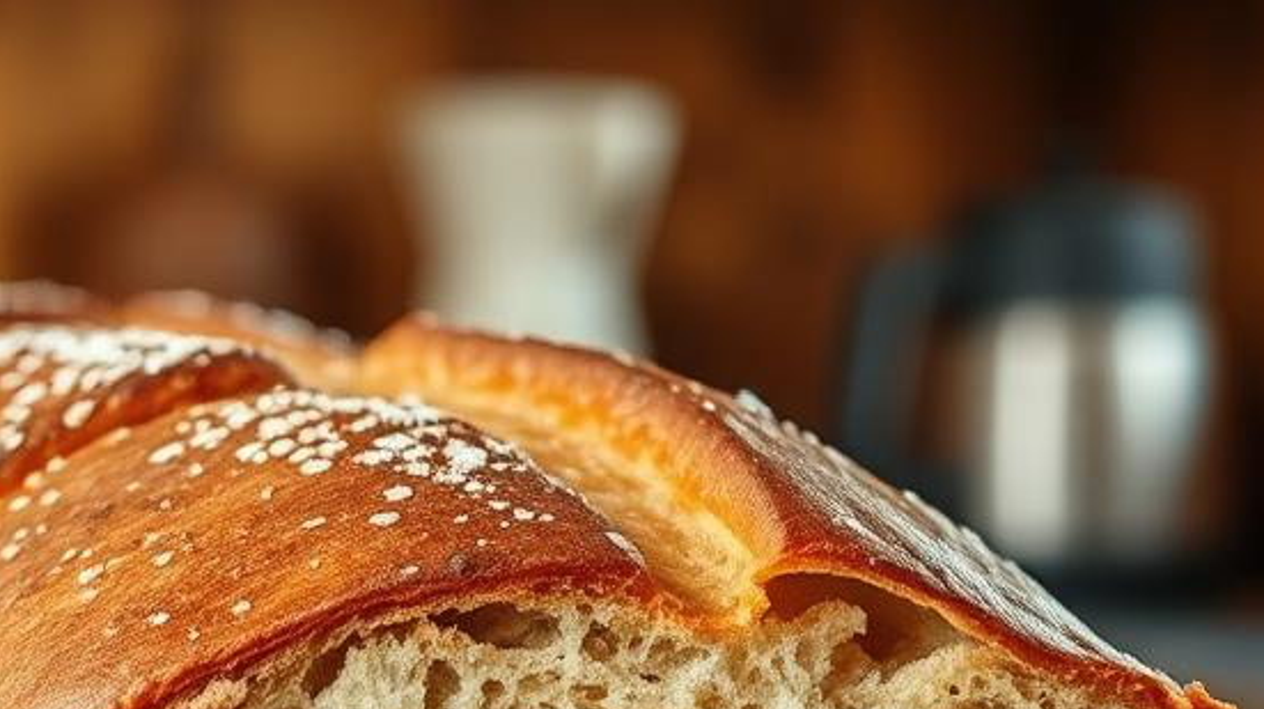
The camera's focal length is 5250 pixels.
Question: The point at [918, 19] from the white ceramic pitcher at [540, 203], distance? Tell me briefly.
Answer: Around 0.7 feet, point to point.

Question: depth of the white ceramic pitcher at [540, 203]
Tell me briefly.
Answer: Around 4.4 feet.

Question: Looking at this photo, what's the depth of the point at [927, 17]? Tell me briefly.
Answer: The point at [927, 17] sits about 4.9 feet away.

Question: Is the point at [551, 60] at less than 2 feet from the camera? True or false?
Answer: false

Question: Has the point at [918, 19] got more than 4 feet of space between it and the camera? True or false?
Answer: true

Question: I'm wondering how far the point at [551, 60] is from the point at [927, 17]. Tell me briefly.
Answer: It comes to 0.4 feet.

